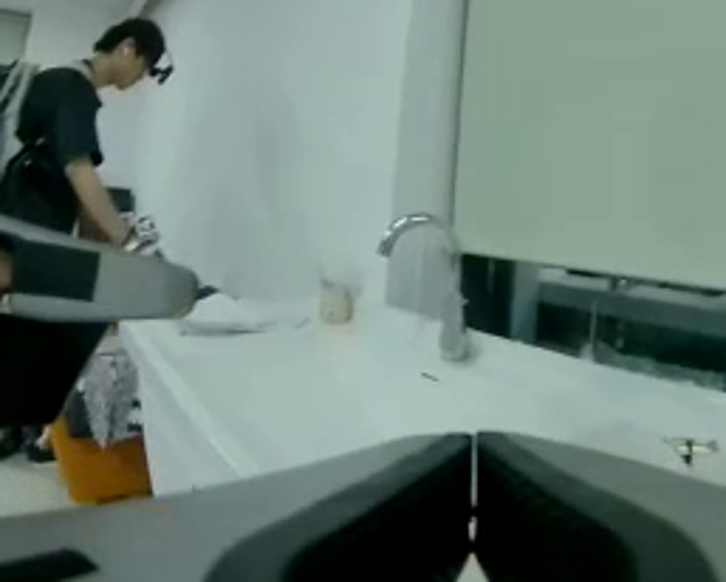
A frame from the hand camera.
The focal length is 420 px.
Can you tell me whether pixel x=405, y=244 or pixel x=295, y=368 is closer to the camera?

Pixel x=295, y=368.

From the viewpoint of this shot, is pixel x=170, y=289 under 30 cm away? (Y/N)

Y.

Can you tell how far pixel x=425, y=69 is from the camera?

93.5 cm.

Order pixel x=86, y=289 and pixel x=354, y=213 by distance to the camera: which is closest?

Pixel x=86, y=289.

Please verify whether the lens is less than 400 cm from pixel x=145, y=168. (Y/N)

Y.

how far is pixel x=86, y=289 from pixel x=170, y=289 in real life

3.4 cm.

